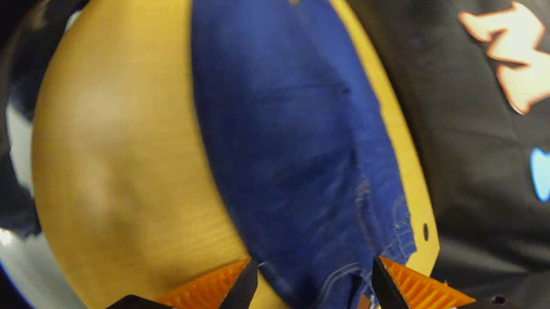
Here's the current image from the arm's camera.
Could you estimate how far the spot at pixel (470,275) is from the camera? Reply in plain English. 47.5 cm or so.
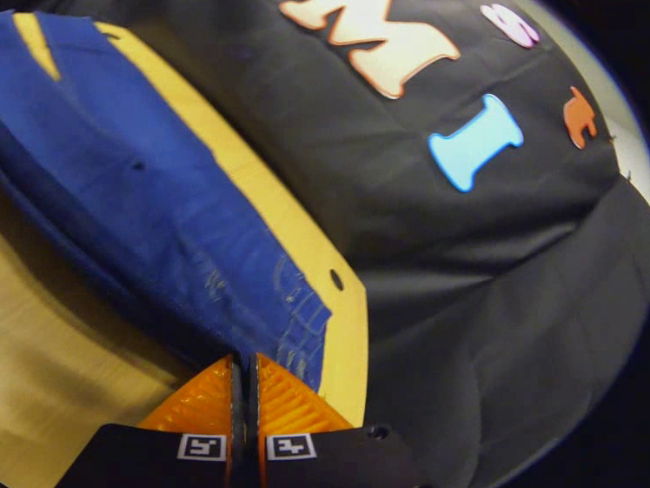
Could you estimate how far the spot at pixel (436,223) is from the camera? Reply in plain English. 69.3 cm or so.
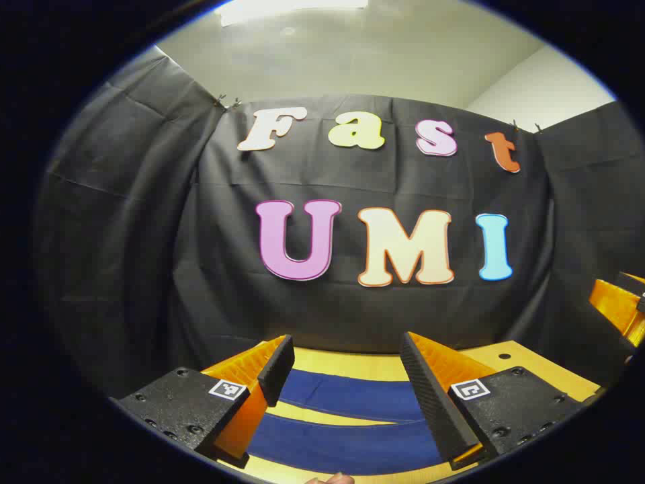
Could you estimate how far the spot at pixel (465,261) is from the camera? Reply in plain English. 37.9 cm or so.
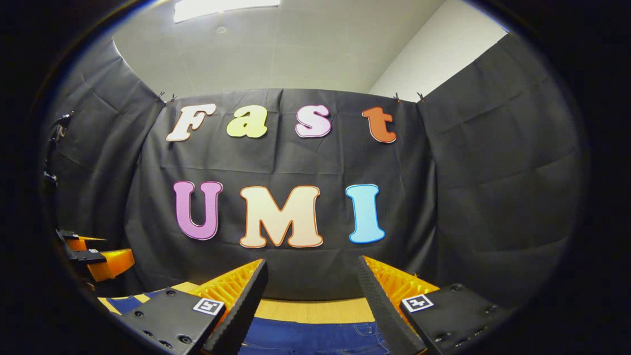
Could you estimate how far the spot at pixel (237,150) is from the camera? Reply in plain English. 88.0 cm or so.
